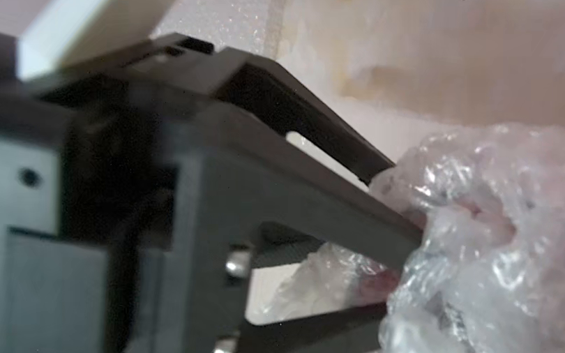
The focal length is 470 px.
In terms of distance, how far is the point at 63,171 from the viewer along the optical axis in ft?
0.312

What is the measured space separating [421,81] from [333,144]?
0.329 ft

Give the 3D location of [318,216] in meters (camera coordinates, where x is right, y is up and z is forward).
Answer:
(0.009, -0.008, 0.105)

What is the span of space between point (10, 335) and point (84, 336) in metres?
0.013

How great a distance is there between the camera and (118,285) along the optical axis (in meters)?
0.104

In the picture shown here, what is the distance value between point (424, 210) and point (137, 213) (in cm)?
6.8

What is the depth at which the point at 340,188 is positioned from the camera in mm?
109

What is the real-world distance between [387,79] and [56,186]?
19.5 centimetres

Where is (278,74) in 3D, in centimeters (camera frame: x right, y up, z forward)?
(0.1, 3.1, 16.3)

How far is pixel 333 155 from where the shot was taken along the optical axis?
161 millimetres

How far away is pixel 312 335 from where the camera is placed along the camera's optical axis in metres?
0.120

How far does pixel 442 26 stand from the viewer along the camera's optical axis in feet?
0.751

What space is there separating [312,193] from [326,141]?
2.34 inches

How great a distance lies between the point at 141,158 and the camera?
0.113 metres

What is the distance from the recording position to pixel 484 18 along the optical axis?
20.9 centimetres

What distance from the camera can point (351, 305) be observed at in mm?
135

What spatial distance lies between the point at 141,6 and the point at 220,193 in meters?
0.047

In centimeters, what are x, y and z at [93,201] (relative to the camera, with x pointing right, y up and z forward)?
(-3.5, -0.5, 10.5)
